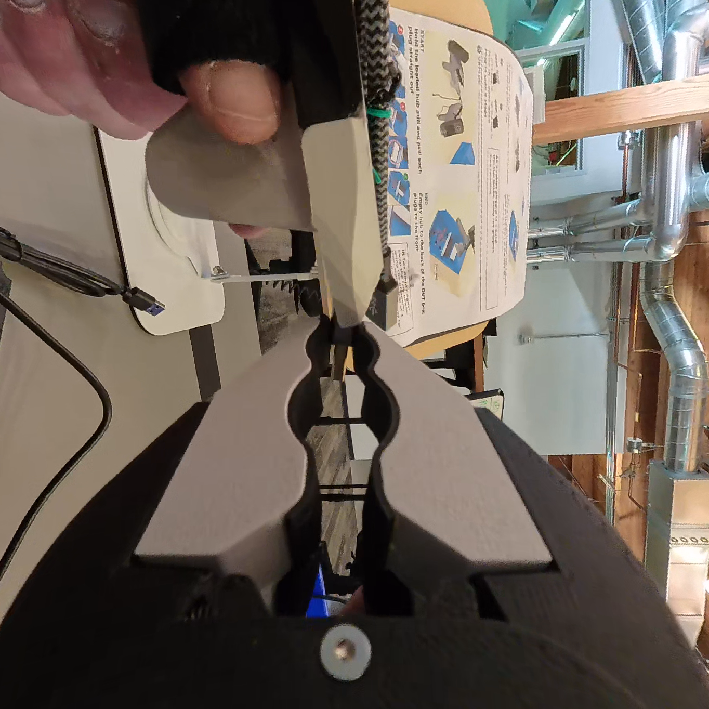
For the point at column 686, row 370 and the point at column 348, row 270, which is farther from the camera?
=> the point at column 686, row 370
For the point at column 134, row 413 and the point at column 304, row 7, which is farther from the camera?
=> the point at column 134, row 413
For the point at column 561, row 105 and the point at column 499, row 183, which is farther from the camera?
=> the point at column 561, row 105
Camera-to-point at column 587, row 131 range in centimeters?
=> 238.4cm
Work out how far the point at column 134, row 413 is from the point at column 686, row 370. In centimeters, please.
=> 352.4cm
